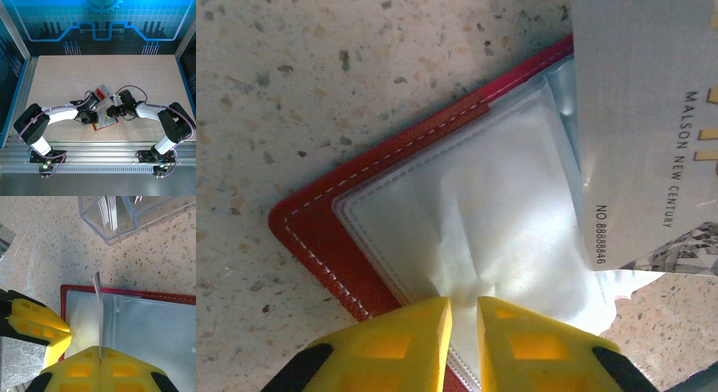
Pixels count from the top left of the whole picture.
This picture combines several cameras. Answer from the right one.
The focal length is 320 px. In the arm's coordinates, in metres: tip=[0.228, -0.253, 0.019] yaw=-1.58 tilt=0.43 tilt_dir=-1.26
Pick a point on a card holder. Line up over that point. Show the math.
Card holder: pixel (319, 237)
Spot straight below the gripper: (457, 305)
Offset right in the picture ≈ -0.035 m
Offset up in the picture ≈ 0.028 m
Picture right, in the arm's axes = (cos(yaw), sin(yaw)) = (cos(-1.58), sin(-1.58)) = (-0.009, -1.000)
Picture up, in the arm's axes = (-sin(yaw), cos(yaw)) = (1.000, -0.009)
Move = offset right × picture right + offset up × picture up = -0.035 × (-0.009, -1.000) + 0.028 × (1.000, -0.009) = (0.028, 0.035) m
New position = tip + move = (0.228, -0.253) + (0.028, 0.035) = (0.256, -0.218) m
Length of the move = √(0.028² + 0.035²) = 0.045 m
Lined up before the move (within 0.02 m)? 0.045 ≥ 0.02, so no
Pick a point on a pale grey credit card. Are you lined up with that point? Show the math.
Pale grey credit card: pixel (636, 122)
Spot straight below the gripper: (457, 305)
Offset right in the picture ≈ 0.039 m
Offset up in the picture ≈ 0.054 m
Picture right, in the arm's axes = (cos(yaw), sin(yaw)) = (cos(-1.58), sin(-1.58)) = (-0.009, -1.000)
Picture up, in the arm's axes = (-sin(yaw), cos(yaw)) = (1.000, -0.009)
Move = offset right × picture right + offset up × picture up = 0.039 × (-0.009, -1.000) + 0.054 × (1.000, -0.009) = (0.054, -0.039) m
New position = tip + move = (0.228, -0.253) + (0.054, -0.039) = (0.282, -0.292) m
Length of the move = √(0.054² + (-0.039)²) = 0.067 m
Lined up (within 0.02 m)? 0.067 ≥ 0.02, so no
